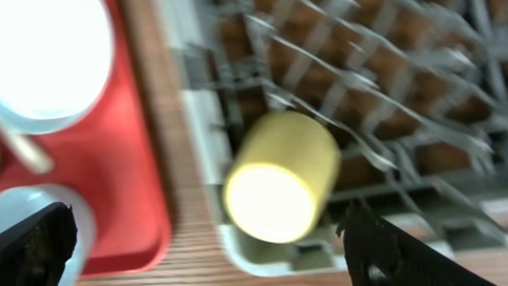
teleop check: sideways distance from claw to the yellow cup at pixel (x=281, y=178)? Reply in plain English.

4.6 centimetres right to line up with the yellow cup at pixel (x=281, y=178).

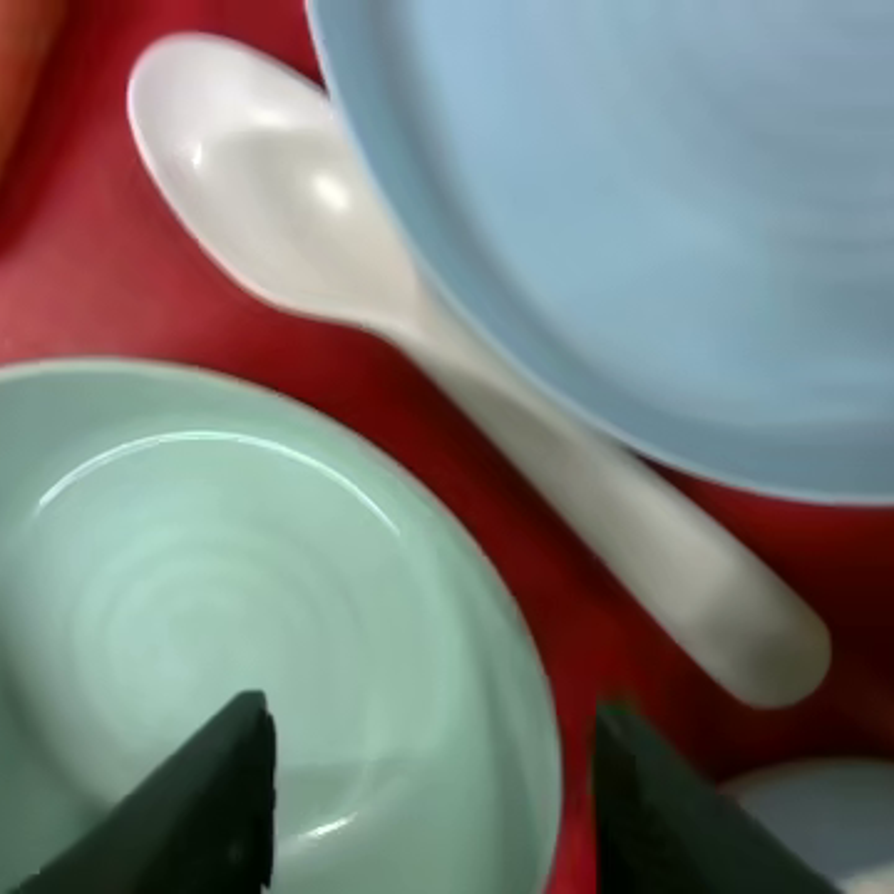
teleop check: sideways distance from claw to the spoon? Tell me briefly.

0.5 centimetres right to line up with the spoon.

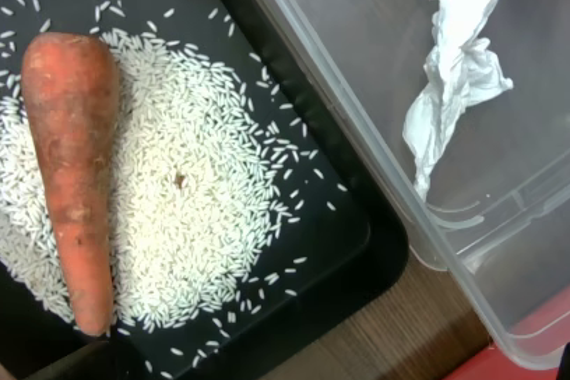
teleop check: sideways distance from claw to the black tray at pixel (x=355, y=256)? Tell me briefly.

0.8 centimetres right to line up with the black tray.

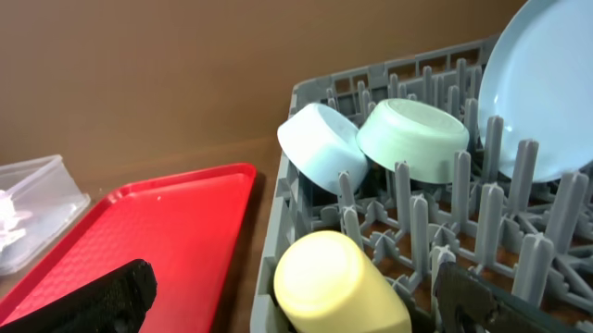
teleop check: sideways distance from claw to the pale blue bowl at pixel (x=319, y=147)? Reply in plain English.

2.4 centimetres right to line up with the pale blue bowl at pixel (x=319, y=147).

